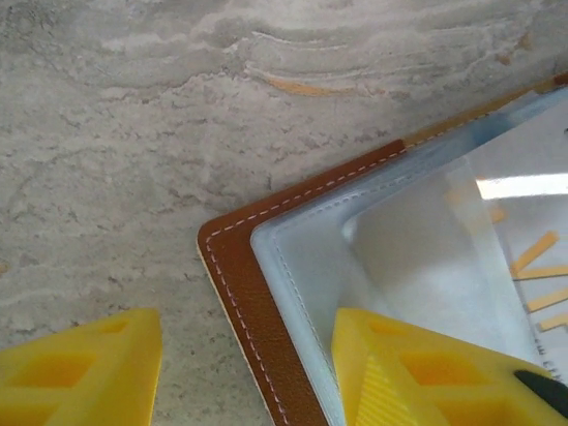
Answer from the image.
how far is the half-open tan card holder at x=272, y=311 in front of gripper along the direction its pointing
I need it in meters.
It's 0.008m.
